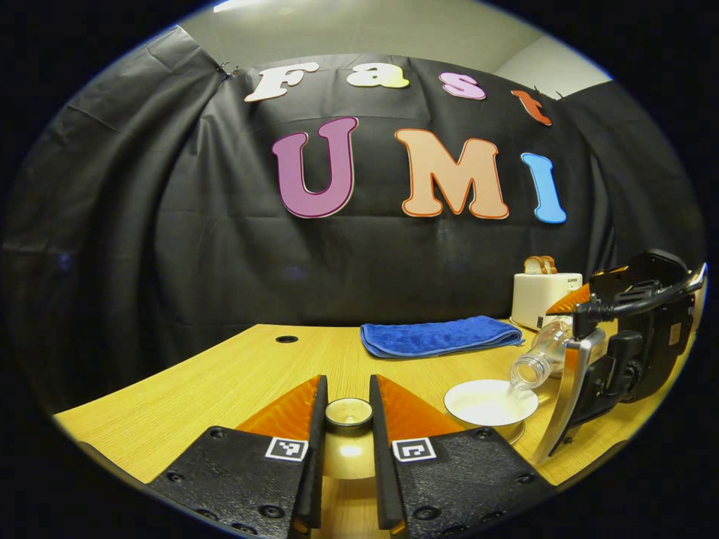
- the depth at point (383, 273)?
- Around 65.1 cm
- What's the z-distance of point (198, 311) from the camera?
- Around 56.6 cm
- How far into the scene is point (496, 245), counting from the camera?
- Around 62.7 cm
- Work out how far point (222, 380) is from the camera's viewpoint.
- Around 28.7 cm
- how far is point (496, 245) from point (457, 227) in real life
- Around 13.7 cm
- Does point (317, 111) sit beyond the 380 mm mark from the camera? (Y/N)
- Y
